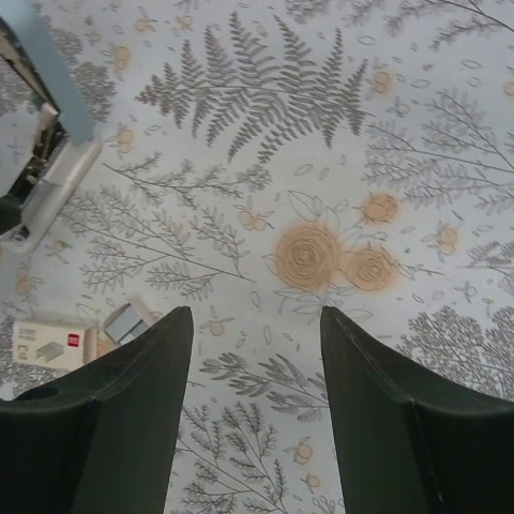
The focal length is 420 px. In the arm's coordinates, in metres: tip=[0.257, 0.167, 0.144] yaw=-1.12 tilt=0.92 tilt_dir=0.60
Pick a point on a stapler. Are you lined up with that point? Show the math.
Stapler: at (42, 162)
Going straight down, the gripper lands at: (295, 298)
Error right in the image ≈ -0.163 m
Error up in the image ≈ 0.089 m
Image right, in the arm's axes = (cos(yaw), sin(yaw)) = (cos(-1.12), sin(-1.12)) = (0.436, -0.900)
Image up, in the arm's axes = (-sin(yaw), cos(yaw)) = (0.900, 0.436)
Move = error right × image right + error up × image up = -0.163 × (0.436, -0.900) + 0.089 × (0.900, 0.436) = (0.009, 0.186) m
Target = tip + move = (0.257, 0.167) + (0.009, 0.186) = (0.266, 0.353) m
Distance to move = √(0.009² + 0.186²) = 0.186 m
Lined up (within 0.02 m)? 0.186 ≥ 0.02, so no
